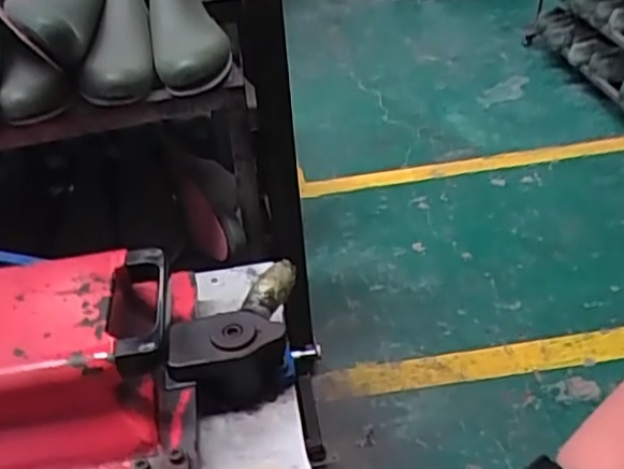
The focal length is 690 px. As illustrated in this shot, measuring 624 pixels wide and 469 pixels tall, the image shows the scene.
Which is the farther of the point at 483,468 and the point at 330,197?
the point at 330,197

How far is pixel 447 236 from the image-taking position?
240.1 cm

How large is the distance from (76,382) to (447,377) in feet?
4.760

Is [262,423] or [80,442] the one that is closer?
[80,442]

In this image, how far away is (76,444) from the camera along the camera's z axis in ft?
1.893

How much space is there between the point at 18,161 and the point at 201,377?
0.645 metres

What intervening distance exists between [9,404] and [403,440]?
1295mm

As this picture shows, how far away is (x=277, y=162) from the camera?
1370 mm

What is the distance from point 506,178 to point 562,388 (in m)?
1.103

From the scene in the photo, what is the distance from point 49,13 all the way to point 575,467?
2.120 ft

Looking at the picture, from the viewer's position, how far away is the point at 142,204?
1181mm

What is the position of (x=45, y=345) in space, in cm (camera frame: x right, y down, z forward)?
(-22.4, 9.4, 57.6)

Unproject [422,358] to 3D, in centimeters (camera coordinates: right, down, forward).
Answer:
(30.7, 34.7, 192.3)

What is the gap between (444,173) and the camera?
2804 millimetres

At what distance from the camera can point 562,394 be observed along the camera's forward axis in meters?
1.787

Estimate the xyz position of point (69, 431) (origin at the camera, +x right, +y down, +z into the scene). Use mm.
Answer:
(-206, 167, 577)

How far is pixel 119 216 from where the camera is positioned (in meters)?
1.218

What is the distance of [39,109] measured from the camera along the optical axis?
0.752 meters

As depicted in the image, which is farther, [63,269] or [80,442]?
[63,269]

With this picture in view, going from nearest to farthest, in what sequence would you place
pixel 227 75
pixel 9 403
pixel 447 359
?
pixel 9 403, pixel 227 75, pixel 447 359

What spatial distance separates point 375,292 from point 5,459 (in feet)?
5.607

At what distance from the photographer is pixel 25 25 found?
27.67 inches

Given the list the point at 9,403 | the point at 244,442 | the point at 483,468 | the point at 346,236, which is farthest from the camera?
the point at 346,236
